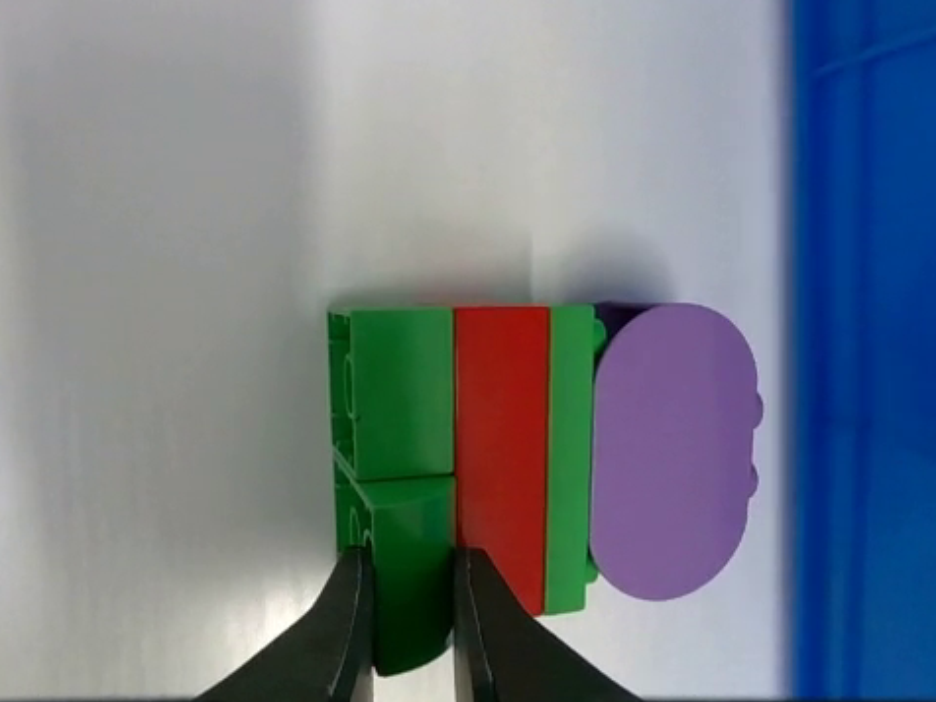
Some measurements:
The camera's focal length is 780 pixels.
| the purple rounded lego actual length | 6.2cm |
| viewer distance to the bright blue plastic divided tray | 15.2cm |
| the purple rounded lego z-depth | 15.8cm |
